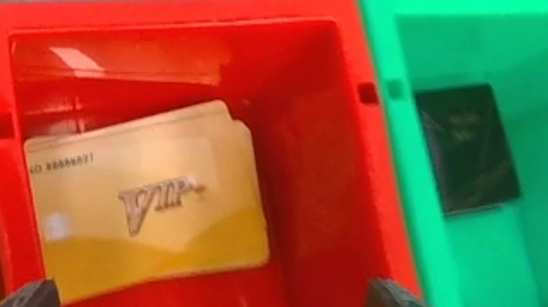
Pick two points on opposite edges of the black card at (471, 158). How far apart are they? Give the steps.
True size ≈ 5.4 cm
Edge pixels: (453, 87), (484, 209)
Size in the image = √((484 − 453)² + (209 − 87)²) = 126 px
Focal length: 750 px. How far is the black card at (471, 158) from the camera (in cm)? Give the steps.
Depth = focal length × true size / size in the image = 750 × 5.4 / 126 = 32.1 cm
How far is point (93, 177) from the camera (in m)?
0.27
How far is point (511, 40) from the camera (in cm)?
28.3
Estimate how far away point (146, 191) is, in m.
0.27
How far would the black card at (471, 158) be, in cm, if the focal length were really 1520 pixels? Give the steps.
Depth = focal length × true size / size in the image = 1520 × 5.4 / 126 = 65.1 cm
